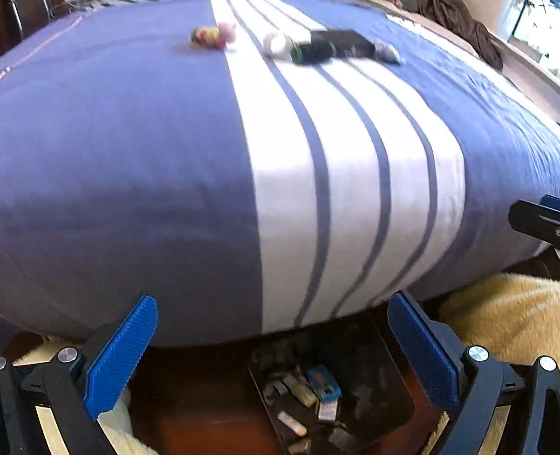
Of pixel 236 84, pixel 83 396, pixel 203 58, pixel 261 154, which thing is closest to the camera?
pixel 83 396

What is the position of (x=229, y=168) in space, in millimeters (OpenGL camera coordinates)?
(-33, 38, -184)

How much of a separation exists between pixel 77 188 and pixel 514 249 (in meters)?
0.533

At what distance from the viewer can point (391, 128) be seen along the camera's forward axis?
220 millimetres

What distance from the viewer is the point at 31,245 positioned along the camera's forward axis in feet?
0.519

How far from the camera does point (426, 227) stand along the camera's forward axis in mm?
237

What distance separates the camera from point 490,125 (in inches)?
10.62

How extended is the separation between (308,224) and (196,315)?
14.7cm

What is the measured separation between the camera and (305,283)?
0.836 ft

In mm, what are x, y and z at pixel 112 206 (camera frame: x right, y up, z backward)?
(-112, 13, -169)

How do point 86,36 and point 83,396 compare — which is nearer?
point 83,396

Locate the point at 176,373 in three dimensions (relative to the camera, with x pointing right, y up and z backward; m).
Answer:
(-0.211, -0.304, -0.509)

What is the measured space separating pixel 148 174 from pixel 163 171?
0.034ft

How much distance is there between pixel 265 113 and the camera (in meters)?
0.210

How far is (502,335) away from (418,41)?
72.3cm

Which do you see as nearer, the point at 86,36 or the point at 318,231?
the point at 318,231

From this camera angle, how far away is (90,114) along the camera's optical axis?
0.195 metres

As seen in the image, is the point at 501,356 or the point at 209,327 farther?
the point at 501,356

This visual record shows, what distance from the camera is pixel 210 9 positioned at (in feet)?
1.646

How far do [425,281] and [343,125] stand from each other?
243mm

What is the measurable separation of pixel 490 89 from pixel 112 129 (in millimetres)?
667

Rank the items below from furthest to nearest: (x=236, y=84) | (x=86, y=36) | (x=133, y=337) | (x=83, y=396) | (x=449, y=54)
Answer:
1. (x=449, y=54)
2. (x=86, y=36)
3. (x=236, y=84)
4. (x=133, y=337)
5. (x=83, y=396)

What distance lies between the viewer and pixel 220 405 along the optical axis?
1.587ft
